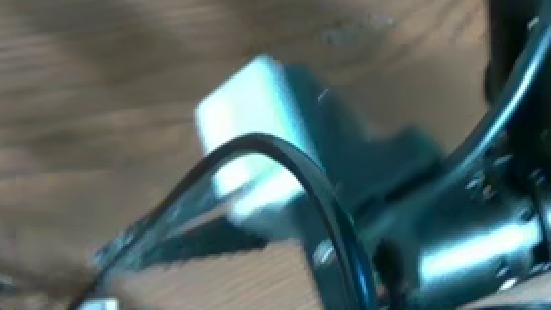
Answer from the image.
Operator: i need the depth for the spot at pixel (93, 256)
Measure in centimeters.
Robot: 40 cm
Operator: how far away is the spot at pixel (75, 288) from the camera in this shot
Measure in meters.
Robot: 0.39 m
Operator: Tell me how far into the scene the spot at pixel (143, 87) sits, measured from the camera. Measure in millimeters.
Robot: 438 mm
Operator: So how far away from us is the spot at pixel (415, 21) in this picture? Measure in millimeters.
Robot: 583 mm
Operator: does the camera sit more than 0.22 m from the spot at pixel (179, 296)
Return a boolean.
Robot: true
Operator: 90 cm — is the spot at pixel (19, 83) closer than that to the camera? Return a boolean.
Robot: true
